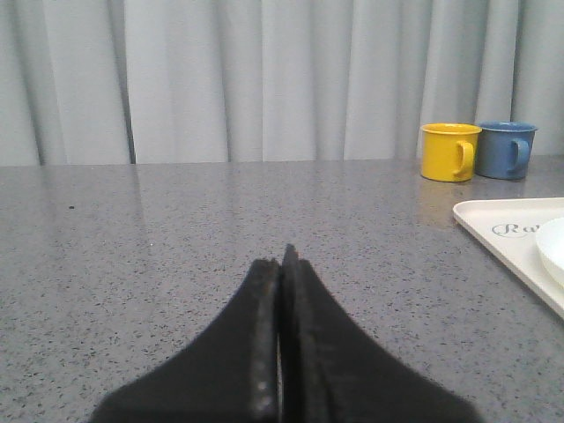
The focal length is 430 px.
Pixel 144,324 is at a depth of 0.282 metres.
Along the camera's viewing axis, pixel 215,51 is 0.650 metres out.
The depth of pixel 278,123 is 0.686 metres.
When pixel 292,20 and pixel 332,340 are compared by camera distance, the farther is pixel 292,20.
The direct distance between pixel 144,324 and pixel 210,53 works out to 0.468 metres.
